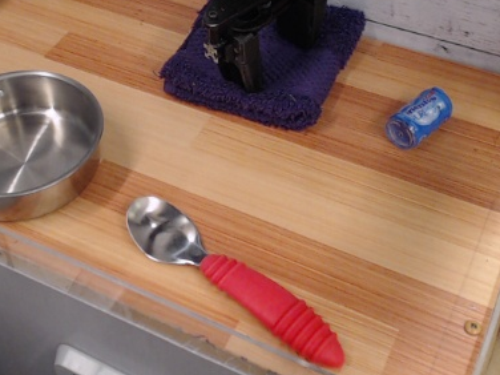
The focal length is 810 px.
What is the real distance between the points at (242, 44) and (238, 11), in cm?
1.9
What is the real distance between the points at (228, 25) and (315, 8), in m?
0.070
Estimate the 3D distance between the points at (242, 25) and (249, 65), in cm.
2.3
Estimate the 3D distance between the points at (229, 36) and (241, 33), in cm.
0.7
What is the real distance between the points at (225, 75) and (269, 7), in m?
0.051
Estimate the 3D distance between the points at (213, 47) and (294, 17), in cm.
8.3
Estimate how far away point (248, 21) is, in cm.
46.1
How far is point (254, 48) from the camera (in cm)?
45.8
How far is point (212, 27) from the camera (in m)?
0.442
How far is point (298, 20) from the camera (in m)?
0.509
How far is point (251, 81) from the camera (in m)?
0.476
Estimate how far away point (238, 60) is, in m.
0.457
